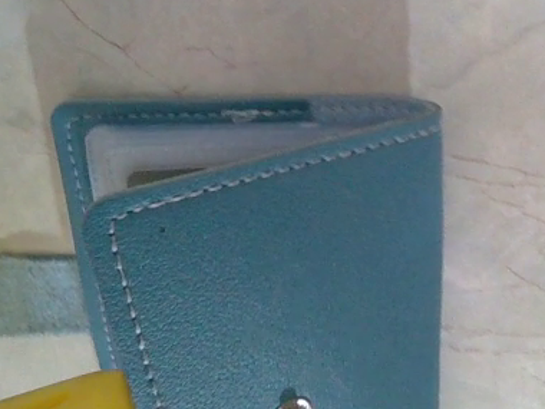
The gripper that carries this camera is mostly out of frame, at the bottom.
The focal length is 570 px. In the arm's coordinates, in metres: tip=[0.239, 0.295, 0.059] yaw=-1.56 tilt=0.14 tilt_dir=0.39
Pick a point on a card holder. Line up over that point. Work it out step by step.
Card holder: pixel (310, 271)
Going straight down, the gripper lands at: (359, 337)
Gap right in the image ≈ -0.009 m
Gap up in the image ≈ 0.016 m
Image right, in the arm's axes = (cos(yaw), sin(yaw)) = (cos(-1.56), sin(-1.56)) = (0.011, -1.000)
Image up, in the arm's axes = (-sin(yaw), cos(yaw)) = (1.000, 0.011)
Move = gap right × image right + gap up × image up = -0.009 × (0.011, -1.000) + 0.016 × (1.000, 0.011) = (0.016, 0.009) m
Goal = tip + move = (0.239, 0.295) + (0.016, 0.009) = (0.255, 0.304) m
Distance to move = √(0.016² + 0.009²) = 0.018 m
Already lined up (within 0.02 m)? 0.018 < 0.02, so yes
